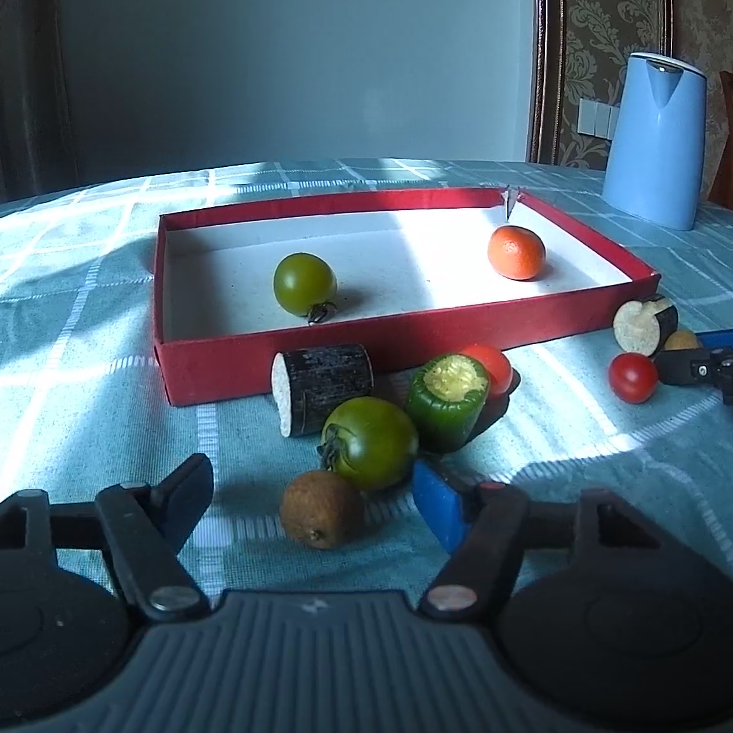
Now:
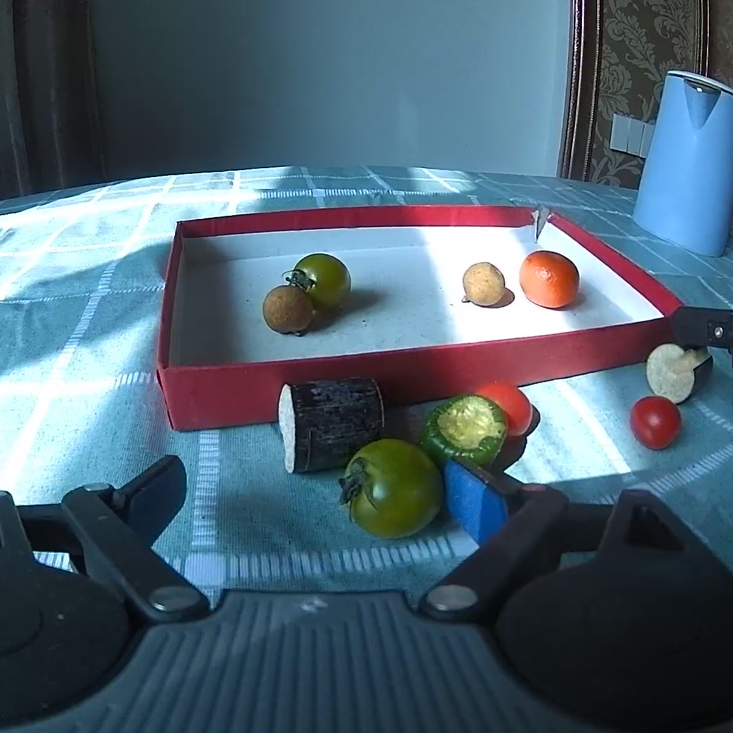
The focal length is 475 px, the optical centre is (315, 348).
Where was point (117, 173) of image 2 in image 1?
[90, 178]
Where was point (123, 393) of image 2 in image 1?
[119, 376]
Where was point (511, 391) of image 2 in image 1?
[491, 352]
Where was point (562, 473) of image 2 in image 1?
[545, 427]
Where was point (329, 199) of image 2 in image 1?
[303, 190]
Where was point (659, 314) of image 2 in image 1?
[628, 279]
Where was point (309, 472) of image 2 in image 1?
[304, 435]
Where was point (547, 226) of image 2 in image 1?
[517, 206]
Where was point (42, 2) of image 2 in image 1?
[11, 11]
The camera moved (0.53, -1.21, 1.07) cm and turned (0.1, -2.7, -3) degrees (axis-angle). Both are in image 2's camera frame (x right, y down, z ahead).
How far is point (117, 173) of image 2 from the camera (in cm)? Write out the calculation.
Match in image 1: (90, 178)
Lens distortion: too large to triangulate
Depth by eye ≈ 119.7 cm
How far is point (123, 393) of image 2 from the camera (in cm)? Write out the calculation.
Match in image 1: (119, 376)
Lens distortion: too large to triangulate
Depth by eye ≈ 21.6 cm
